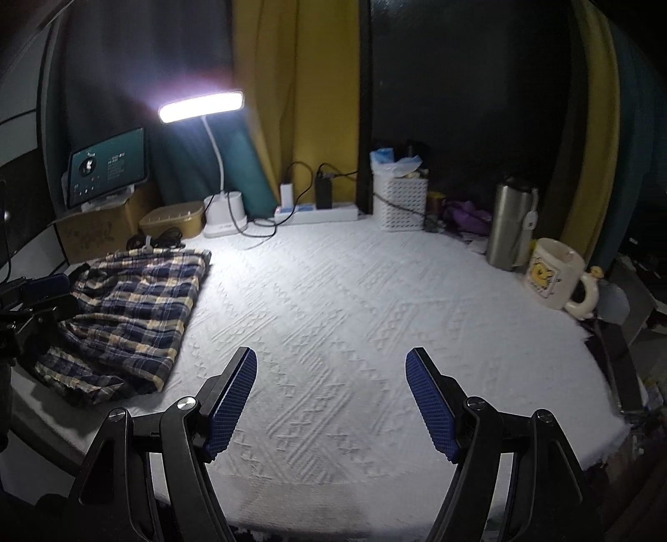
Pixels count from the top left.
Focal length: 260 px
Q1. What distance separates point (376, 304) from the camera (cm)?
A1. 33.3 cm

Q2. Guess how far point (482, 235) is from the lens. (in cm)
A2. 46.3 cm

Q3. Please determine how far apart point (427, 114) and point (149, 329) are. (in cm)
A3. 68.7 cm

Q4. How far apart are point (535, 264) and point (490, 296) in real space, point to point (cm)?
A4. 9.7 cm

